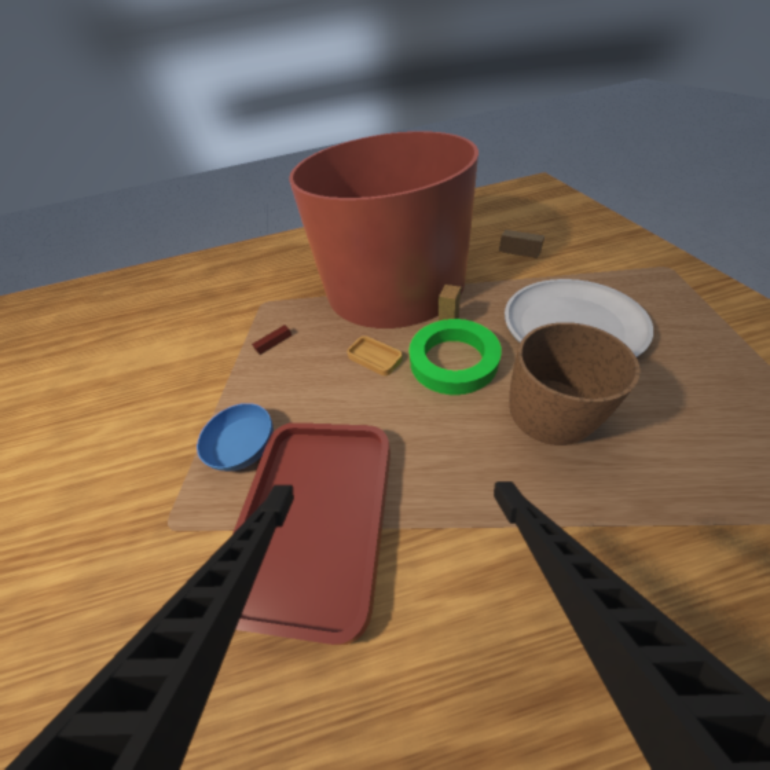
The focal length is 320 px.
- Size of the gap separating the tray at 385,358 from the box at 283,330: 10.6 centimeters
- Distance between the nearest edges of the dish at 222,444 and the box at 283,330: 11.0 centimeters
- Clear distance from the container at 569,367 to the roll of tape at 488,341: 2.6 centimeters
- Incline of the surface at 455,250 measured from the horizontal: 89 deg
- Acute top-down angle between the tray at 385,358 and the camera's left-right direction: 37 deg
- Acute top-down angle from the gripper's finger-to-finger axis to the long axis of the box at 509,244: 34 deg
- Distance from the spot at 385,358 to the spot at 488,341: 13.6 centimeters
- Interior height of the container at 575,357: 8.1 centimeters
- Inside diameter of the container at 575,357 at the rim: 9.4 centimeters
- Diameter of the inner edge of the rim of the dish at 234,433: 8.1 centimeters
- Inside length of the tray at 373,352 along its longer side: 6.7 centimeters
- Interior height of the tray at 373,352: 0.8 centimeters
